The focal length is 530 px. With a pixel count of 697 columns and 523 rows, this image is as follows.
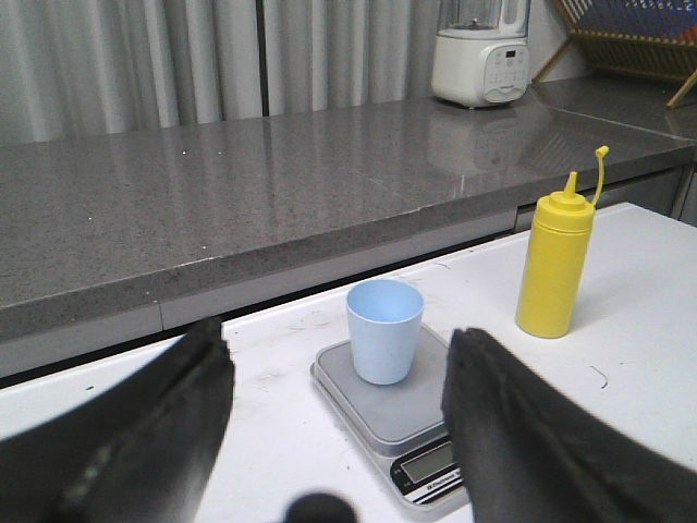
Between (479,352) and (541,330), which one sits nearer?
(479,352)

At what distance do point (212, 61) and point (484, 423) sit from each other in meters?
1.206

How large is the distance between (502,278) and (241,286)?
37.7 centimetres

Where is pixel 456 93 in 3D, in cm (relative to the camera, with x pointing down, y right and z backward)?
(-35.6, 26.6, -132.7)

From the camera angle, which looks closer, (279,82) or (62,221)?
(62,221)

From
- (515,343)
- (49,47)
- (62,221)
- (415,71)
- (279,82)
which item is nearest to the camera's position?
(515,343)

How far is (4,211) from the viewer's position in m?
0.756

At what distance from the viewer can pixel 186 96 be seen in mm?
1197

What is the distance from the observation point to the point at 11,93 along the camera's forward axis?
102.0cm

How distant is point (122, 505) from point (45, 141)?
1177 millimetres

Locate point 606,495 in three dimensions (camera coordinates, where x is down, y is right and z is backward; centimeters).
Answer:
(3.1, 3.1, -6.5)

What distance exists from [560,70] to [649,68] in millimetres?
251

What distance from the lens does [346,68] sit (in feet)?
4.458

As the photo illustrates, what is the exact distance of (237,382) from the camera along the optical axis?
1.913ft

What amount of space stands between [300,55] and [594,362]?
0.962 meters

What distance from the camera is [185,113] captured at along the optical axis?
121.0 centimetres

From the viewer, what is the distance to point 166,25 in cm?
110.2

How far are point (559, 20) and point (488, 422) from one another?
5.882 ft

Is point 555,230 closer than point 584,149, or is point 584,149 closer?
point 555,230

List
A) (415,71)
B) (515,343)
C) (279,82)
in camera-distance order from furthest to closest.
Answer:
1. (415,71)
2. (279,82)
3. (515,343)

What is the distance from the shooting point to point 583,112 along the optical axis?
131.5cm

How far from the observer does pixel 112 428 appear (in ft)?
0.236

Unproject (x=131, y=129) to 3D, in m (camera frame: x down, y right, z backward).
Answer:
(-0.231, -0.466, -1.149)
